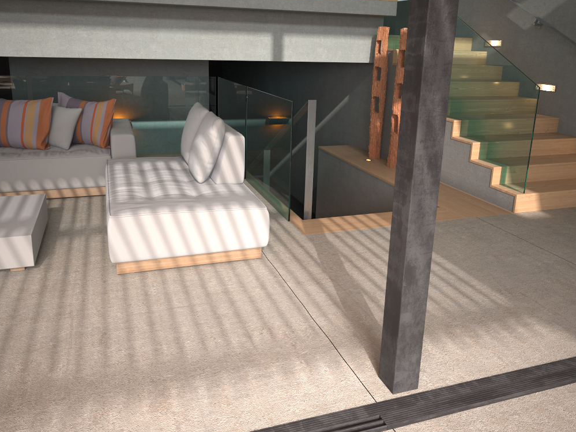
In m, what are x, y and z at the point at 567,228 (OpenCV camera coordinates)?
(2.31, 0.10, 4.24)

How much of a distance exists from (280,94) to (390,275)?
28.1 feet

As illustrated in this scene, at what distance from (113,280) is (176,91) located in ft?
12.0

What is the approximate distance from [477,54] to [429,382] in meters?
3.70

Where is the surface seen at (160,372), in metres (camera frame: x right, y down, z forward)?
(-0.56, 0.68, 2.30)

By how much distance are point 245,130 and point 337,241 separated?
6.49 feet

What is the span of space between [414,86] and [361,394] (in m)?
1.28

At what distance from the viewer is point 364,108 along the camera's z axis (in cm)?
699

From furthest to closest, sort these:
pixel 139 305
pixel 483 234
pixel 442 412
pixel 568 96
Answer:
pixel 568 96 → pixel 483 234 → pixel 139 305 → pixel 442 412

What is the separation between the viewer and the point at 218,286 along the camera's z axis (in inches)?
121

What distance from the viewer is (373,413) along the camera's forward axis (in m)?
2.09

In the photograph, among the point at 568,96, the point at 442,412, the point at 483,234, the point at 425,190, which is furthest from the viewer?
the point at 568,96

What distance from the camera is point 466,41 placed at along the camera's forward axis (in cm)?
503

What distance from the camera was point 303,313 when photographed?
2809mm

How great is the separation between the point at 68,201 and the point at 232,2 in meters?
2.68

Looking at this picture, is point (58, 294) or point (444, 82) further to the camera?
point (58, 294)

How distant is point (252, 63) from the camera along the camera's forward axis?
1197 cm

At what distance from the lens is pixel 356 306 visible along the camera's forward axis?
290cm

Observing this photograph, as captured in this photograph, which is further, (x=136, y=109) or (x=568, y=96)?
(x=136, y=109)

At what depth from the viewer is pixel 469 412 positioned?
2.15m

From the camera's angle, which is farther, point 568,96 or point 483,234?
point 568,96

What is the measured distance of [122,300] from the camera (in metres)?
2.88

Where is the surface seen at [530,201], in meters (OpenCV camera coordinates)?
(2.18, -0.14, 4.59)
